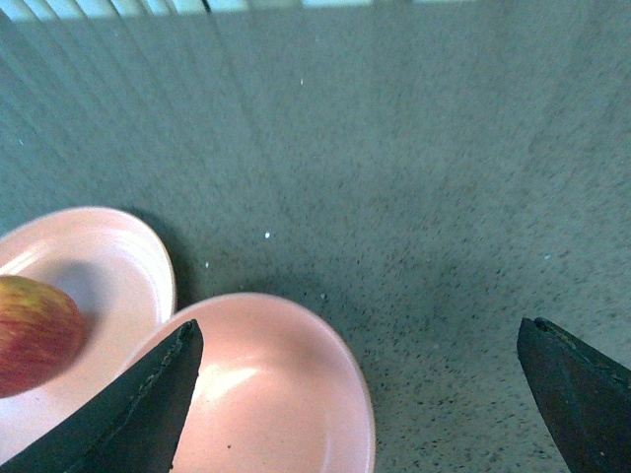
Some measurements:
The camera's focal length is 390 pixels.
### If the gripper moves 20 centimeters in the direction it points, is it still short of the pink bowl at (287, 395), or not? Answer yes or no.
no

### Tell me the up/down offset of the pink bowl at (287, 395) relative to the end effector's line of sight in the wrist image. [centimetres]
down by 12

### to reach the pink bowl at (287, 395) do the jaws go right? Answer yes or no.
no

